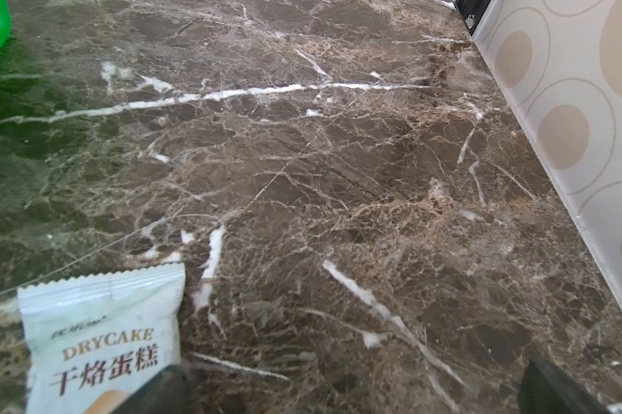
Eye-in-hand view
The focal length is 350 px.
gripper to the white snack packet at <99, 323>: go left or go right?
left
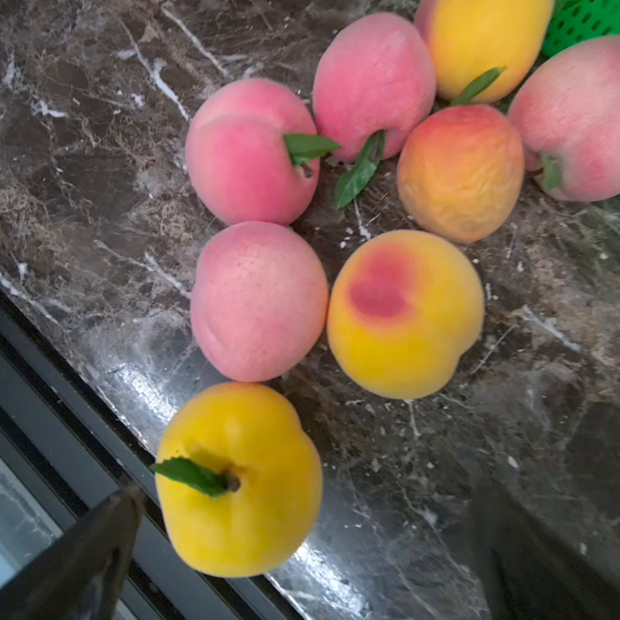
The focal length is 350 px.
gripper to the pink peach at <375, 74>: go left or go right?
right
